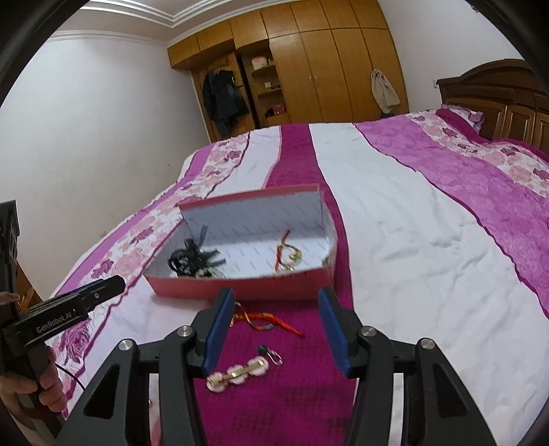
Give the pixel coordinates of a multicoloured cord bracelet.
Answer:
(264,318)

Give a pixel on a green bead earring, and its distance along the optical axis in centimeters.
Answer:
[269, 354], 18.6 centimeters

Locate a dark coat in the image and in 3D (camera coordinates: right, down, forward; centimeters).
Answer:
(222,100), at (-72.8, -194.1, 243.0)

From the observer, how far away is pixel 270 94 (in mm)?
2443

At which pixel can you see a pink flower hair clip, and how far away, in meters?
(236, 374), 0.167 meters

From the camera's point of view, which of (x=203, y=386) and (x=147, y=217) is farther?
(x=147, y=217)

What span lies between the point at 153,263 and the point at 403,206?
1.492 ft

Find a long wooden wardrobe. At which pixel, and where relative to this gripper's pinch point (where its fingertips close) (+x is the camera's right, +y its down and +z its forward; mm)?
[309, 72], offset (408, -2004, 1769)

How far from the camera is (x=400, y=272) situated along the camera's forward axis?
226 mm

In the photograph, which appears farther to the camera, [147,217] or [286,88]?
[286,88]

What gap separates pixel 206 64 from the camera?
228.5 cm

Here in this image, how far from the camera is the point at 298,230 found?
0.373 metres

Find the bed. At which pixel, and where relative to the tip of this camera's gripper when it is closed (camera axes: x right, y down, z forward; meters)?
(412, 260), offset (0.181, -0.008, 0.107)

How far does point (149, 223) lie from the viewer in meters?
0.592

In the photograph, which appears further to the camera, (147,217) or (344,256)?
(147,217)

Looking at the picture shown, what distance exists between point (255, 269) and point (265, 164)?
0.686 metres

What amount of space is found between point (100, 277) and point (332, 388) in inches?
21.67

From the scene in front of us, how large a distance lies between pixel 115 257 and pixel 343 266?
0.561 metres

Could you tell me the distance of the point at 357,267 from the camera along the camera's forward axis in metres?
0.258

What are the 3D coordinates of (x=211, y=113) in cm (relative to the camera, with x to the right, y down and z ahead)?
(-95.0, -187.4, 264.7)

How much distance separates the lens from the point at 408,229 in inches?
11.28

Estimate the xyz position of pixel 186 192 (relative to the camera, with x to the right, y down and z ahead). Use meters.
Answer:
(-0.360, -0.187, 0.789)

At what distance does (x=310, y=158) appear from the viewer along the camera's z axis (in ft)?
2.738
